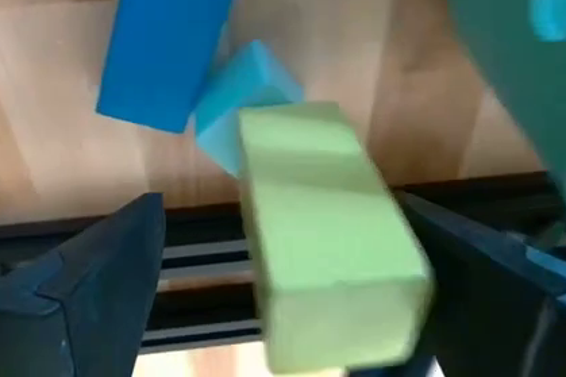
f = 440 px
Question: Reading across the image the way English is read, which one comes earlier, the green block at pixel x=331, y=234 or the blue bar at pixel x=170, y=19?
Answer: the blue bar

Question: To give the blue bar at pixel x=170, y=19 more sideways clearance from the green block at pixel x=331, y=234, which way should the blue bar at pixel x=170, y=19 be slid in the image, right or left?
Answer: left

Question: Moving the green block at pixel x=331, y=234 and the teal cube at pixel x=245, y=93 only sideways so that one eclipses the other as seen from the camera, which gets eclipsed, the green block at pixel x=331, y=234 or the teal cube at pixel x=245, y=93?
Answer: the teal cube

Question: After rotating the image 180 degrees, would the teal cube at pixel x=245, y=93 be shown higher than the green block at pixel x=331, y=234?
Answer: no

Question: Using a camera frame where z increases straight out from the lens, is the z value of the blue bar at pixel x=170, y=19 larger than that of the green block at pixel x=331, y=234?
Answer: yes

